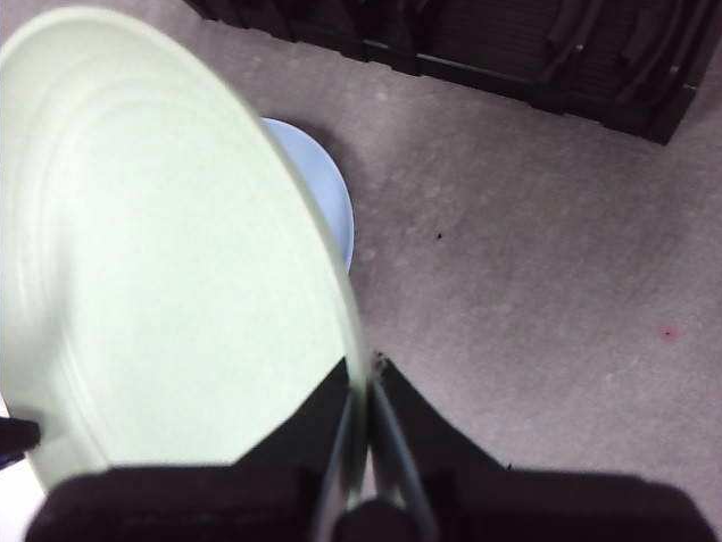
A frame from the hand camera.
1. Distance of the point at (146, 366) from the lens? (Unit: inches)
roughly 7.7 inches
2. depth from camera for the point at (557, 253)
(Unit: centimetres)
roughly 35.1 centimetres
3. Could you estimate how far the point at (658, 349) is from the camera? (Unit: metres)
roughly 0.325 metres
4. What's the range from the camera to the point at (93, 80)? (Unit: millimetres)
roughly 162 millimetres
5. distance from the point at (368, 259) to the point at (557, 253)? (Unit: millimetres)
roughly 137 millimetres
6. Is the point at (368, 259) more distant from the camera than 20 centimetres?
yes
